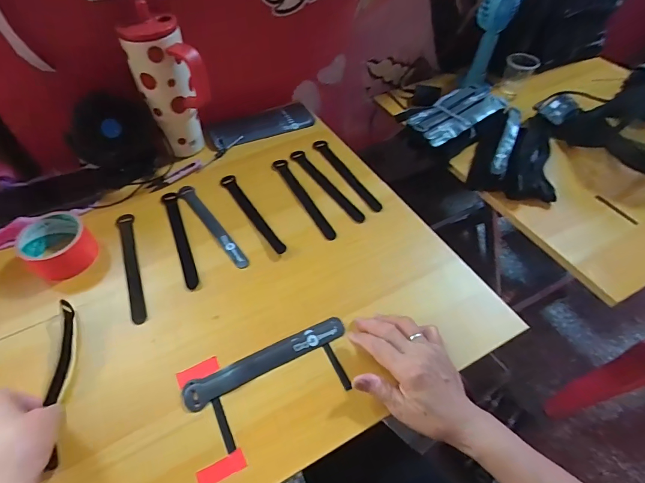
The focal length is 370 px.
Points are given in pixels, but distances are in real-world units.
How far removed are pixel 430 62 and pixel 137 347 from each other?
84.0cm

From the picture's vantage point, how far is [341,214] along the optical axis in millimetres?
573

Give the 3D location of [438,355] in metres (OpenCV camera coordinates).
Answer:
(0.122, 0.122, 0.402)

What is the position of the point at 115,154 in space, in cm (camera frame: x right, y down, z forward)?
(-35.0, -14.7, 59.4)

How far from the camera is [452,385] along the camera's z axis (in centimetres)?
39.4

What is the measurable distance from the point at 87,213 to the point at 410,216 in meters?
0.50

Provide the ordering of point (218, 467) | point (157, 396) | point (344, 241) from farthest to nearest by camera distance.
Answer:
point (344, 241), point (157, 396), point (218, 467)

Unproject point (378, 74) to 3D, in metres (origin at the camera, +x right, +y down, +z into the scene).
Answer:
(0.124, -0.377, 0.834)

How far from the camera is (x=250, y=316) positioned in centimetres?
46.0

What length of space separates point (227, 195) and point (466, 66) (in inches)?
24.57

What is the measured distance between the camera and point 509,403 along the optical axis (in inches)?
36.20

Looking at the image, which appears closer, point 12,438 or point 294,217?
point 12,438

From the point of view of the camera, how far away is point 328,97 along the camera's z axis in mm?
797

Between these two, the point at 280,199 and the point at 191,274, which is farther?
the point at 280,199

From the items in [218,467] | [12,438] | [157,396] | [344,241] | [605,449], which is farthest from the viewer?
[605,449]

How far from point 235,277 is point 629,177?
2.305 ft

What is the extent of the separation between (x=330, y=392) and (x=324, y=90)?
2.022 feet

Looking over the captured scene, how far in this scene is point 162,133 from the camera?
1.972ft

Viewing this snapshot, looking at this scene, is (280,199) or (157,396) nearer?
(157,396)

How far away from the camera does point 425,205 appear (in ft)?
4.59

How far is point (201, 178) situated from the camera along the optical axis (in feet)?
2.02

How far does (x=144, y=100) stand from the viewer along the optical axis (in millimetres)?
565

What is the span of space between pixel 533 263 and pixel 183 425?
1.10 m
